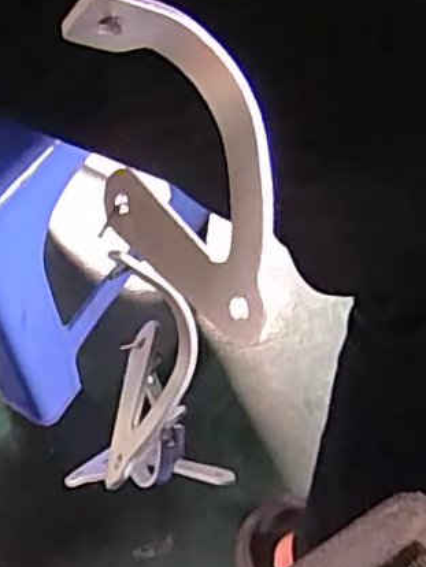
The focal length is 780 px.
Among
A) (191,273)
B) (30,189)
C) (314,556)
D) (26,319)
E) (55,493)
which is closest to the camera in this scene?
(191,273)

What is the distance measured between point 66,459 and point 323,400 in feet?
0.722

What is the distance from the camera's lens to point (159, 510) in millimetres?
622

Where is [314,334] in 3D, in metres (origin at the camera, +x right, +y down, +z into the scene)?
(0.087, 0.043, 0.688)

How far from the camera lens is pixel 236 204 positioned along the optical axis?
197 millimetres

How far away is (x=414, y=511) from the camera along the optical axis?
260 mm

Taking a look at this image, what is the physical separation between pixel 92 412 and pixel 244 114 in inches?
20.28

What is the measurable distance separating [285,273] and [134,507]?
0.789 ft

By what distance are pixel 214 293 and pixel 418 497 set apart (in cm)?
10.7

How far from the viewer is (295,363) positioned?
2.243ft

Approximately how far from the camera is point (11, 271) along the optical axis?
505mm

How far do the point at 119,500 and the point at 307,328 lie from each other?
213 mm

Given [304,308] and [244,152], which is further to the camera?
[304,308]

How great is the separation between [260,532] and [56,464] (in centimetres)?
17.9

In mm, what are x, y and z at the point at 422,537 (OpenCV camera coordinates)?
(65, 78, 257)

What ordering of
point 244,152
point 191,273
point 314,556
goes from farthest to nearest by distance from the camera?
1. point 314,556
2. point 191,273
3. point 244,152

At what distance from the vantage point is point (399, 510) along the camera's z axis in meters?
0.260

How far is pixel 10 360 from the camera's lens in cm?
56.7

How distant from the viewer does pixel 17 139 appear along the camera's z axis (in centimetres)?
46.9

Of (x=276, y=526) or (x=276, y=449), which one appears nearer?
(x=276, y=526)

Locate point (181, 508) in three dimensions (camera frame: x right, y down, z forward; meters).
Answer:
(-0.025, 0.173, 0.622)

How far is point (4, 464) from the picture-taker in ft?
2.099

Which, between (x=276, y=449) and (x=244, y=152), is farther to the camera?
(x=276, y=449)
